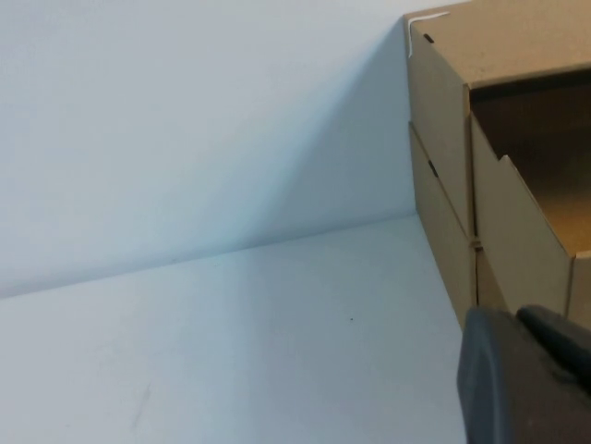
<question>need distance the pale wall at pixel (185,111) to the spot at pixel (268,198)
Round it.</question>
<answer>The distance is about 5 inches.</answer>
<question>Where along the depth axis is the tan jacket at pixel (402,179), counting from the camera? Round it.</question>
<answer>No tan jacket in view, so I can't say.</answer>
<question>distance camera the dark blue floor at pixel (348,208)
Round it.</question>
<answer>I don't see any dark blue floor in this image.</answer>
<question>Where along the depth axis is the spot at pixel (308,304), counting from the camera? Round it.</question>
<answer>It's about 21 inches away.</answer>
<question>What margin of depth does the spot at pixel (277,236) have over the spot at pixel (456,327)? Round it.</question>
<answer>Just about 5 inches.</answer>
